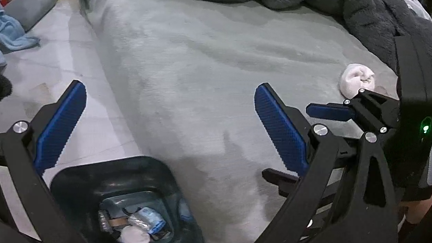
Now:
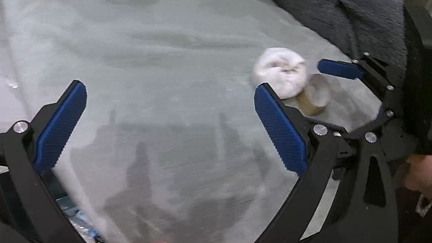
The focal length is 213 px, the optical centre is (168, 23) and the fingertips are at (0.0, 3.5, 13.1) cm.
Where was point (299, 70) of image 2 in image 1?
[371, 80]
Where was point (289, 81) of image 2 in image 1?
[364, 87]
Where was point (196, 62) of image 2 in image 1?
[303, 71]
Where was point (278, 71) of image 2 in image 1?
[358, 79]
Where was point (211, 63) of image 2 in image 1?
[313, 73]
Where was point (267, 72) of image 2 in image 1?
[351, 80]
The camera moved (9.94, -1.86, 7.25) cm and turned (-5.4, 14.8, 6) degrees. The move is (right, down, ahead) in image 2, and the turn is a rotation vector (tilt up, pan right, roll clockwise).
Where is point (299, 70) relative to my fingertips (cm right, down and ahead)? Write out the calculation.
Same point in image 1: (371, 80)
Lens distortion: too large to triangulate
Depth by eye: about 20.3 cm
Right of the camera: about 14.8 cm
Down from the camera: about 5.3 cm
Offset = (right, down, depth) - fingertips = (14.8, 5.3, 20.3) - (0.0, 3.5, 13.1) = (14.8, 1.8, 7.2) cm
Would the fingertips close on that exact spot? no
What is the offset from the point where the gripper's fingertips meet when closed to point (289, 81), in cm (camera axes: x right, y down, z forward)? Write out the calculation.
Same point in image 1: (364, 87)
Lens distortion: too large to triangulate
Depth by eye: about 19.7 cm
Right of the camera: about 13.0 cm
Down from the camera: about 6.3 cm
Offset = (right, down, depth) - fingertips = (13.0, 6.3, 19.7) - (0.0, 3.5, 13.1) = (13.0, 2.8, 6.6) cm
Would the fingertips close on that exact spot? no
